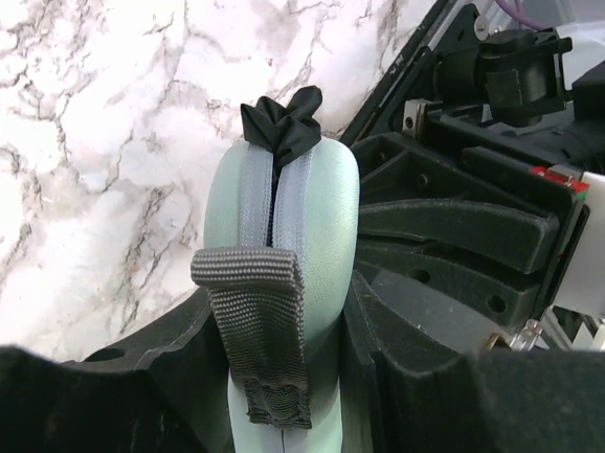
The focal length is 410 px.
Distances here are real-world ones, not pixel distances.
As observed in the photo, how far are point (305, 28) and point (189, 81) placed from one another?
5.01 inches

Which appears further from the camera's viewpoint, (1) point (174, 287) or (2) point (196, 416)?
(1) point (174, 287)

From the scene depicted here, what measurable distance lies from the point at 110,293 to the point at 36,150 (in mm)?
122

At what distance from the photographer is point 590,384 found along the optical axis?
0.106 ft

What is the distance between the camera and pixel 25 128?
285mm

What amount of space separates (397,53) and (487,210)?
1.196ft

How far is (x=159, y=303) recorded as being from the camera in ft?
1.183

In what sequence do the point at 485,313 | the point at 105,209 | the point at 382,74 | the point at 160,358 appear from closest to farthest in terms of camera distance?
the point at 160,358, the point at 485,313, the point at 105,209, the point at 382,74

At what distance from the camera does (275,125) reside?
0.113 m

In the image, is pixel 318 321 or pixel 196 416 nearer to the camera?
pixel 196 416

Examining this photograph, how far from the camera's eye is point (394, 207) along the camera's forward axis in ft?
0.548

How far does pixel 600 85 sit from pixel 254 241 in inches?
9.42

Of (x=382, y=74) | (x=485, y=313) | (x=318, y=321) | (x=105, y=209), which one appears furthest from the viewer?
(x=382, y=74)

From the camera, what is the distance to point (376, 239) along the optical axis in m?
0.180

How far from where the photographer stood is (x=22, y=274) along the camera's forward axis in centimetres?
30.0

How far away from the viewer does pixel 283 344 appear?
0.094m

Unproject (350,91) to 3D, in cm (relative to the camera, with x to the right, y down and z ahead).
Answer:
(5.0, -14.3, 43.2)

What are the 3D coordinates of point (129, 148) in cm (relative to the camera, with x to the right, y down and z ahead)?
(-13.6, -6.2, 32.4)

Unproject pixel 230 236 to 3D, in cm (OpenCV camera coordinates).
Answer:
(-1.7, 0.3, 10.0)

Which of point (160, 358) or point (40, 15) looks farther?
point (40, 15)

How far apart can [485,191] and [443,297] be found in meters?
0.458

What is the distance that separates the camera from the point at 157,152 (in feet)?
1.103

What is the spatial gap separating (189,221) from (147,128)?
0.085 metres
